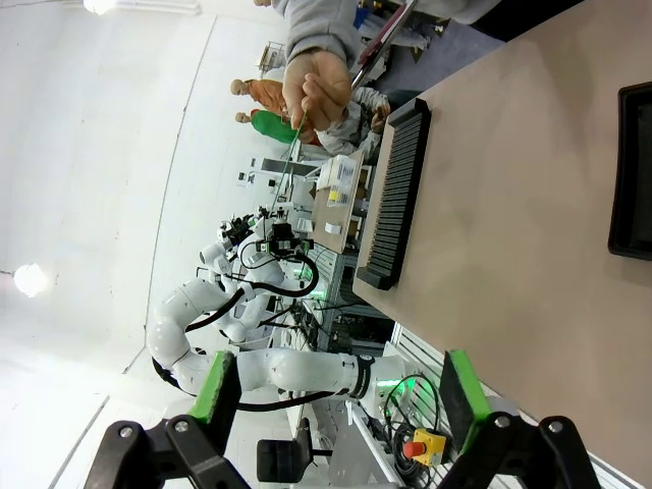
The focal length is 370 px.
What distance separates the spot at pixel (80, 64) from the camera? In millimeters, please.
4106 millimeters
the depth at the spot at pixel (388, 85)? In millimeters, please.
4100 millimeters
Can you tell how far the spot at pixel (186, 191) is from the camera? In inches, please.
190.8 inches
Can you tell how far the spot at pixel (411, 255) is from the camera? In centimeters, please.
82.6 centimeters
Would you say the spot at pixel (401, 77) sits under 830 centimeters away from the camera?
Yes
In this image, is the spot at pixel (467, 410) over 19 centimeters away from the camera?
No
